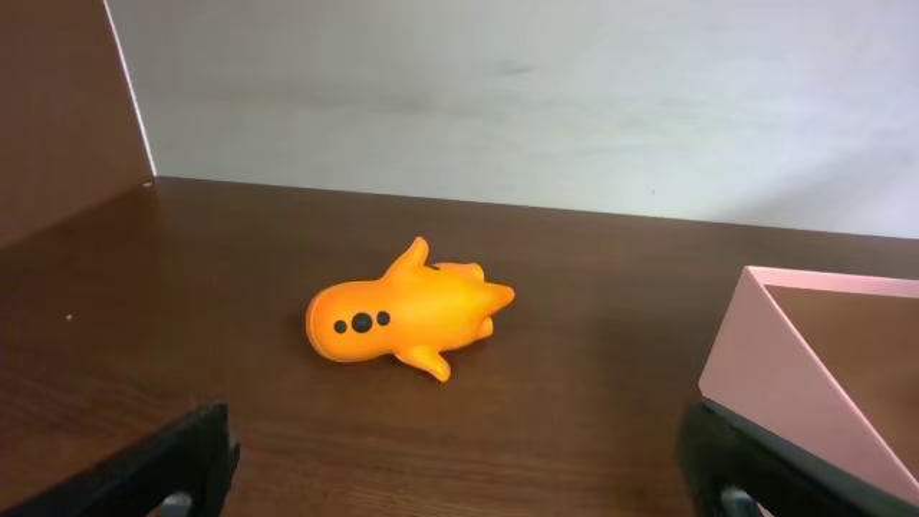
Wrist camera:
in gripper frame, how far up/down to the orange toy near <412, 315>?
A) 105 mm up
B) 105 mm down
B
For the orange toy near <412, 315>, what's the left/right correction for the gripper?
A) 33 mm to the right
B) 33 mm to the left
B
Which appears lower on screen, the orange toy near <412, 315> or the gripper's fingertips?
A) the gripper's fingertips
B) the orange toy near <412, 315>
A
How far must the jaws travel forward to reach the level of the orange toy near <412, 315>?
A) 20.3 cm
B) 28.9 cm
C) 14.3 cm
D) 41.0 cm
A
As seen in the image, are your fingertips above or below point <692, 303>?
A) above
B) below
B
